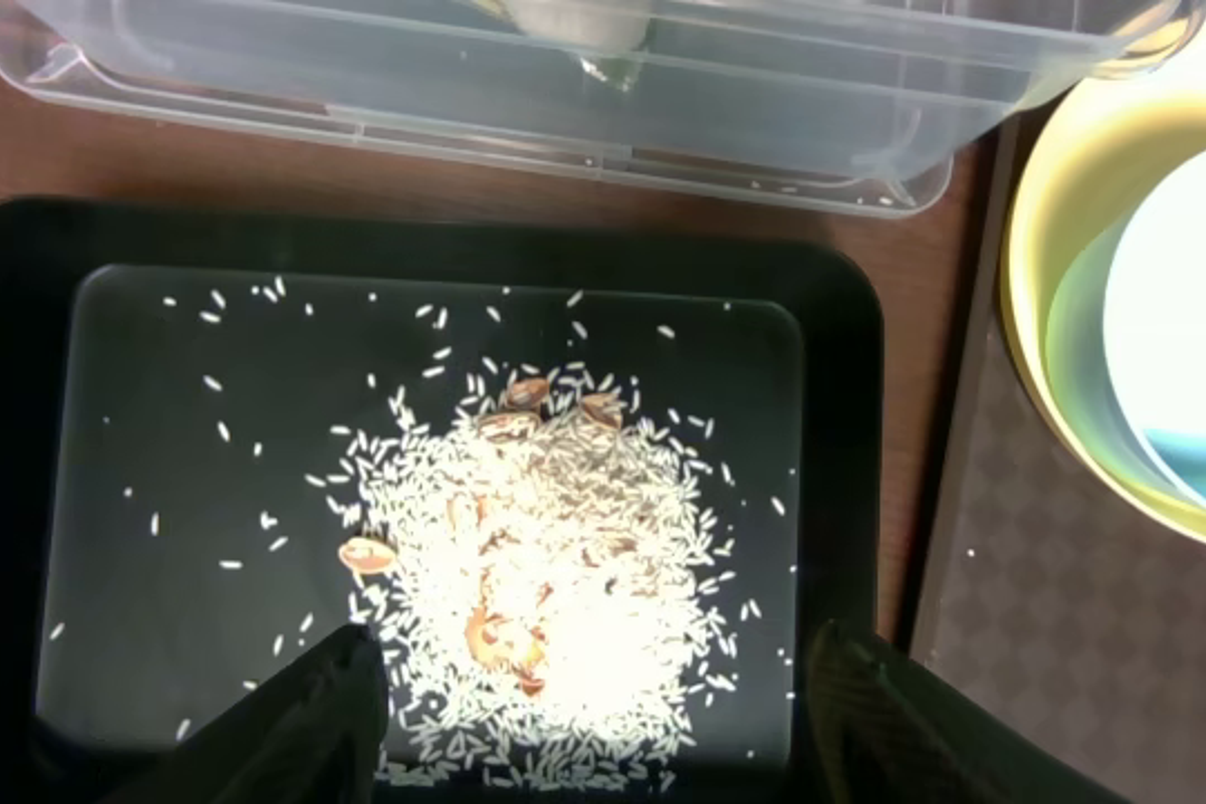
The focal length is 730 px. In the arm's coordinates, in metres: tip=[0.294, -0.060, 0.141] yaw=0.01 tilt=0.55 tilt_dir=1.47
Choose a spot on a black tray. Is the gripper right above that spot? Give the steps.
Black tray: pixel (21, 257)
Going straight down, the gripper lands at: (556, 546)
Gap right in the image ≈ -0.164 m
Gap up in the image ≈ 0.086 m
Image right, in the arm's axes = (cos(yaw), sin(yaw)) = (cos(0.01), sin(0.01)) = (1.000, 0.010)
Image up, in the arm's axes = (-sin(yaw), cos(yaw)) = (-0.010, 1.000)
Move = gap right * image right + gap up * image up = -0.164 * (1.000, 0.010) + 0.086 * (-0.010, 1.000) = (-0.165, 0.084) m
Target = tip + move = (0.294, -0.060) + (-0.165, 0.084) = (0.129, 0.024) m
Length of the move = sqrt((-0.165)^2 + 0.084^2) = 0.185 m
Lined up (within 0.02 m)? 0.185 >= 0.02, so no
